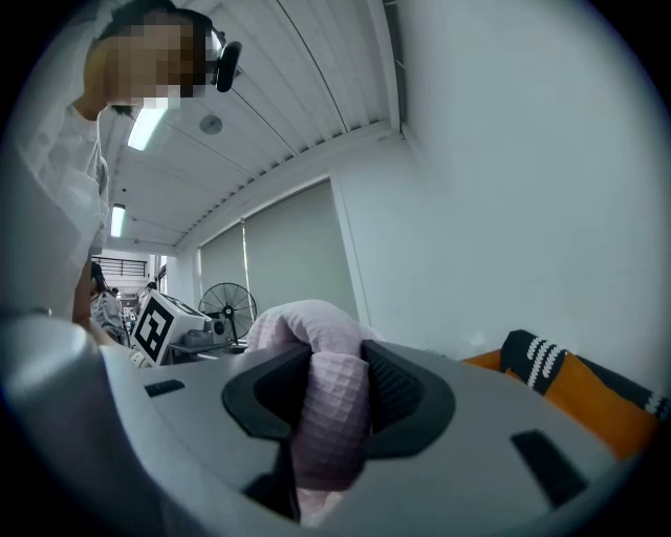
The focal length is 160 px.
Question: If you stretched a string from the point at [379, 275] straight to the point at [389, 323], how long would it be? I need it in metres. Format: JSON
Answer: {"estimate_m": 0.474}

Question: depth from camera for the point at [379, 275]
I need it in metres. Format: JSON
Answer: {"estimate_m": 1.482}

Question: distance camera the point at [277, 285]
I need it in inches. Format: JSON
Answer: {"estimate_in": 83.6}

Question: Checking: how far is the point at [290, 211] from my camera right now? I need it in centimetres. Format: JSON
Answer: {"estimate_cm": 213.0}

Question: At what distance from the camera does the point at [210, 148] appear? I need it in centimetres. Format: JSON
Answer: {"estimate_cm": 129.5}

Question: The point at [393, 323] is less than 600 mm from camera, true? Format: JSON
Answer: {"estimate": false}

